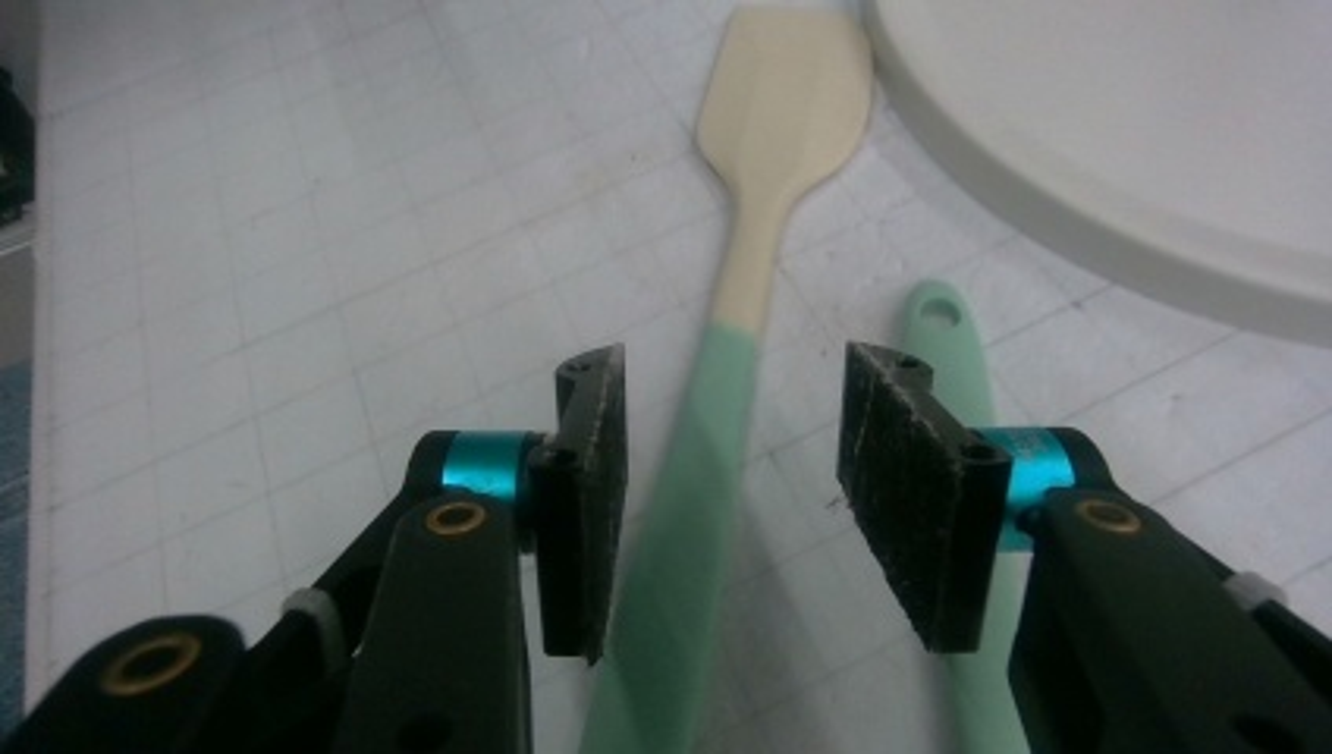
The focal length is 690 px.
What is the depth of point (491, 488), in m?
0.077
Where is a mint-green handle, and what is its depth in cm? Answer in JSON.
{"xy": [655, 673], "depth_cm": 11.6}
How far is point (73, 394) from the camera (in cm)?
16.0
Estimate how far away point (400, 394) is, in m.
0.148
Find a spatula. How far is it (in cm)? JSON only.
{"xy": [783, 117], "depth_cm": 16.8}
